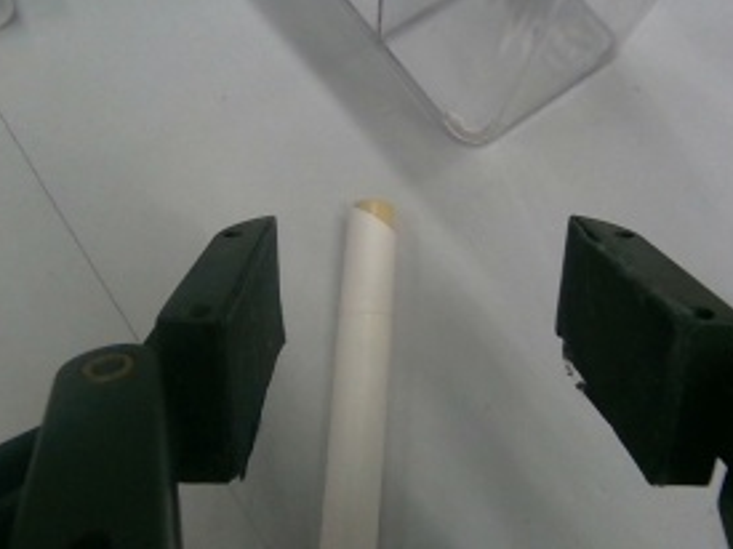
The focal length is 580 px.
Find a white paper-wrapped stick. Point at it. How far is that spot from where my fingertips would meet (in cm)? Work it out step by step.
Where the fingertips would meet: at (415, 262), depth ≈ 11.2 cm
White paper-wrapped stick: at (355, 438), depth ≈ 13.4 cm
Ahead = object depth − fingertip depth = 13.4 − 11.2 = 2.2 cm
Right of the fingertips ≈ -1.2 cm
Down from the fingertips ≈ 4.2 cm
Distance = √(ahead² + right² + down²) = √(2.2² + (-1.2)² + 4.2²) = 4.9 cm
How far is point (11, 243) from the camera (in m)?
0.151
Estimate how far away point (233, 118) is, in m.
0.161
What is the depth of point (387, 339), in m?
0.140
